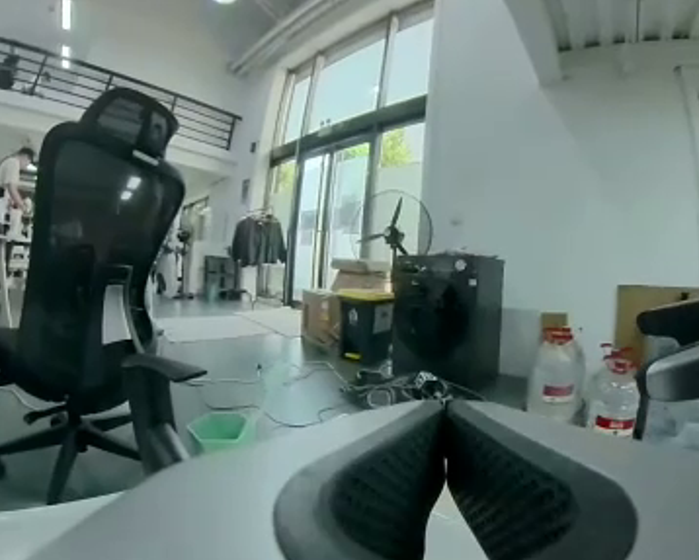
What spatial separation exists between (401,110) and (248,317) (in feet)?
11.326

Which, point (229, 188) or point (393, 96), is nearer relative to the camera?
point (393, 96)

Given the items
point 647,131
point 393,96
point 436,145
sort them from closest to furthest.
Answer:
point 647,131, point 436,145, point 393,96

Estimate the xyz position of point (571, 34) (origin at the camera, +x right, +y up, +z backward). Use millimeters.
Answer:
(1633, 2036, -1471)

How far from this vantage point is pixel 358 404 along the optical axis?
170.7cm

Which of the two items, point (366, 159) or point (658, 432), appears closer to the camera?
point (658, 432)

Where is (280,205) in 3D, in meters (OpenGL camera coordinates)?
(-1.298, 1.334, -5.518)

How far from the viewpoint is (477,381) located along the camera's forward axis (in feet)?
5.681

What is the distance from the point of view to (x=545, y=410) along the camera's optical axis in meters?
1.377

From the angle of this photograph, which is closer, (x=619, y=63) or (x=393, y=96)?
(x=619, y=63)

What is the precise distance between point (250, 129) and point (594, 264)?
654.5 cm

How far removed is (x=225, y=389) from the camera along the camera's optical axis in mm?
1849

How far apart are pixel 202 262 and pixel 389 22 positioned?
569.2 cm

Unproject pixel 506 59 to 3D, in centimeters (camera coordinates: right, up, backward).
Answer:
(137.9, 216.9, -213.6)

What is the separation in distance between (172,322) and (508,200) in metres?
3.877

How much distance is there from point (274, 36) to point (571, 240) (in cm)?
635.2

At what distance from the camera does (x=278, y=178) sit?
5.685m

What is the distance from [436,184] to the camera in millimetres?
2739

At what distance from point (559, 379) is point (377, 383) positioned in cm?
111.6

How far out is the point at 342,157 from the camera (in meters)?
4.350

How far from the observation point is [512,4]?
123.5 cm

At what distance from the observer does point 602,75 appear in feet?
4.961

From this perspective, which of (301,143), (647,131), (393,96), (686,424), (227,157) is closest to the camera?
(686,424)
